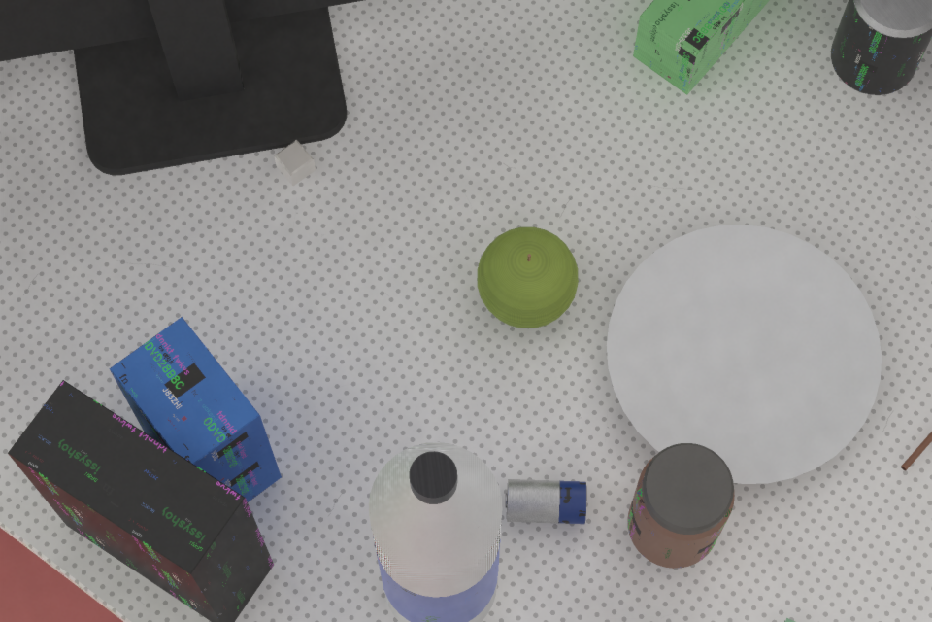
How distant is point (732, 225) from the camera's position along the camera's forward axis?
1545mm

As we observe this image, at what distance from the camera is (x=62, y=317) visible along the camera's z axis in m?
1.543

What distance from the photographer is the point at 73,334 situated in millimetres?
1537

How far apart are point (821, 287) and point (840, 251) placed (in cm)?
4.5

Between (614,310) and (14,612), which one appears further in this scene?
(14,612)

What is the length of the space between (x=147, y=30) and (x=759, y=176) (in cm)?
51.8

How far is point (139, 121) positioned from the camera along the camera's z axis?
1593mm

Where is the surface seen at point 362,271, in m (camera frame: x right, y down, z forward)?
(-0.085, -0.032, 1.556)

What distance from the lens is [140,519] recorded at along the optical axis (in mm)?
1274

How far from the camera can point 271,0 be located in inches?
60.08

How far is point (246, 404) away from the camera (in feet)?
4.404

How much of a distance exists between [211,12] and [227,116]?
139 mm

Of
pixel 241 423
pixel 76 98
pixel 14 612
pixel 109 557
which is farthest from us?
pixel 14 612

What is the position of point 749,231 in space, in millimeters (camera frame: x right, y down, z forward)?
(231, -64, 1544)

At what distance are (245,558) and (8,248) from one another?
36.9 cm

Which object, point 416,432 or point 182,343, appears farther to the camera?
point 416,432

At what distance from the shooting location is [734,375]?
1.520 metres
